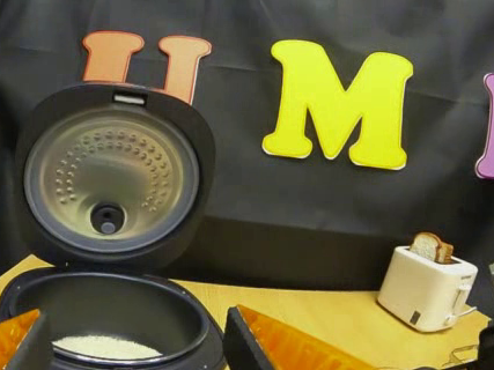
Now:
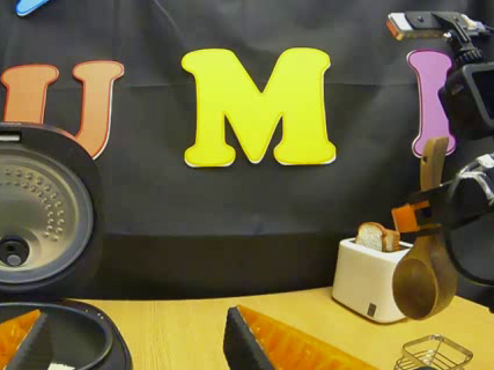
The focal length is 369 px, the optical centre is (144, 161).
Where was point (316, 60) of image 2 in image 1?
[400, 67]
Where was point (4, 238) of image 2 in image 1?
[100, 204]
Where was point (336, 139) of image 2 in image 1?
[408, 147]
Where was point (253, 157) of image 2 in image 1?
[329, 153]
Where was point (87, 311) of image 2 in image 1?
[176, 290]
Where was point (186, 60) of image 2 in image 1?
[276, 48]
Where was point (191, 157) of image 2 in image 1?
[268, 144]
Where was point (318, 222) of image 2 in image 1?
[380, 226]
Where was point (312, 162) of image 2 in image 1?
[384, 166]
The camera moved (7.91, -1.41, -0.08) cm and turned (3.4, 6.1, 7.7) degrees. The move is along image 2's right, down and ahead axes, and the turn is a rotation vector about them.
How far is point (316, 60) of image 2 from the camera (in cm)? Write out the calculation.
Same point in image 1: (400, 67)
Lens distortion: too large to triangulate
Depth ~ 70.8 cm
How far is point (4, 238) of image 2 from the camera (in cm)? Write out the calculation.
Same point in image 1: (100, 204)
Lens distortion: too large to triangulate
Depth ~ 40.3 cm
